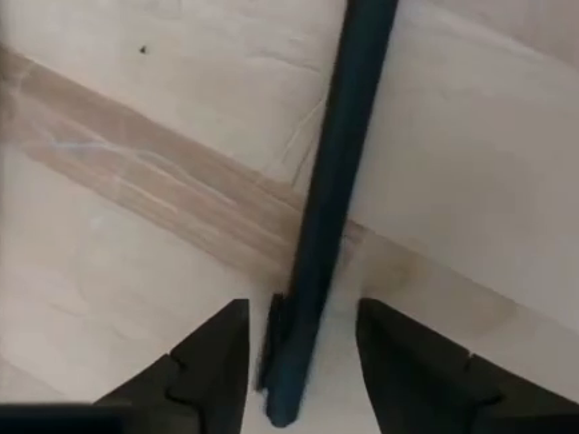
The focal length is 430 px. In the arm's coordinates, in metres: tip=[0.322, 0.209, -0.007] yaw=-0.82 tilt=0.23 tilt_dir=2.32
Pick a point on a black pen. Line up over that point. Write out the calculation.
Black pen: at (324, 200)
Spot straight below the gripper: (301, 314)
Offset right in the picture ≈ 0.005 m
Offset up in the picture ≈ 0.030 m
Picture right, in the arm's axes = (cos(yaw), sin(yaw)) = (cos(-0.82), sin(-0.82)) = (0.682, -0.731)
Picture up, in the arm's axes = (-sin(yaw), cos(yaw)) = (0.731, 0.682)
Move = offset right × picture right + offset up × picture up = 0.005 × (0.682, -0.731) + 0.030 × (0.731, 0.682) = (0.025, 0.017) m
Target = tip + move = (0.322, 0.209) + (0.025, 0.017) = (0.347, 0.226) m
Distance to move = √(0.025² + 0.017²) = 0.030 m
Lined up to begin with (within 0.02 m)? 0.030 ≥ 0.02, so no
